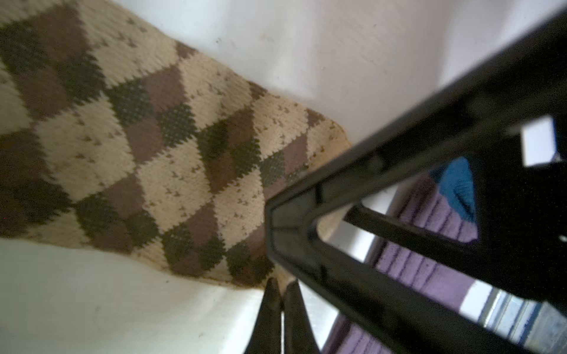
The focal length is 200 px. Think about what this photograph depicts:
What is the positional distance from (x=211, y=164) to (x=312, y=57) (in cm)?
6.4

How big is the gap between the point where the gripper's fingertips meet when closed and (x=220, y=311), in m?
0.036

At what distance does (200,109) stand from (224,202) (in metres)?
0.038

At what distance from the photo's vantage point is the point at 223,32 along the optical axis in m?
0.079

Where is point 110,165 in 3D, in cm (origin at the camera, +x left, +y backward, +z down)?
(6.5, -7.4, -0.4)

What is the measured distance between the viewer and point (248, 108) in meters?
0.085

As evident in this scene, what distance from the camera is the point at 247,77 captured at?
0.279ft

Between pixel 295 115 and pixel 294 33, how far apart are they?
0.033 meters

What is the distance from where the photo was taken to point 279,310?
7.2 centimetres

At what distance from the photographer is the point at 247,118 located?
0.086 m

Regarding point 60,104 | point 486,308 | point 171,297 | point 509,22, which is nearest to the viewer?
point 60,104

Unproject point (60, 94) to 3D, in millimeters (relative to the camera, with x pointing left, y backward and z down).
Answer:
(74, -66, -26)

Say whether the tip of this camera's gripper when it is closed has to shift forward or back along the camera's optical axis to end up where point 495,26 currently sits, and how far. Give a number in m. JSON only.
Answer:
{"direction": "forward", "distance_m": 0.022}

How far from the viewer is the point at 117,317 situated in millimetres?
90

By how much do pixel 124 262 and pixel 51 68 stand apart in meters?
0.071

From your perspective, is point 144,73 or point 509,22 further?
point 509,22

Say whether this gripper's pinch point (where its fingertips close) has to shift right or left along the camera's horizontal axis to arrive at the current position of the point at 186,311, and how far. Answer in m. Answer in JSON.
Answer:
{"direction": "left", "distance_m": 0.047}

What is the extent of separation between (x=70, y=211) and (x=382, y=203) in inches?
5.75

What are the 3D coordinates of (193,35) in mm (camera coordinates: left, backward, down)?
(35, -77, -51)

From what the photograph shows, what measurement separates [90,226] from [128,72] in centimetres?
5.7

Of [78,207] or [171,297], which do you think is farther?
[171,297]

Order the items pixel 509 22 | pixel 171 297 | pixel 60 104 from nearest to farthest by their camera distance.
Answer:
pixel 60 104 → pixel 171 297 → pixel 509 22

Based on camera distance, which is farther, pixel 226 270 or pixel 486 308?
pixel 486 308

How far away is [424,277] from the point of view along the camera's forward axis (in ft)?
0.412

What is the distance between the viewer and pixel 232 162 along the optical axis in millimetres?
88

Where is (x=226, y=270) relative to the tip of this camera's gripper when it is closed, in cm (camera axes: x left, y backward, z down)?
(2.7, -0.3, -0.8)

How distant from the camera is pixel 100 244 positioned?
7.9 cm
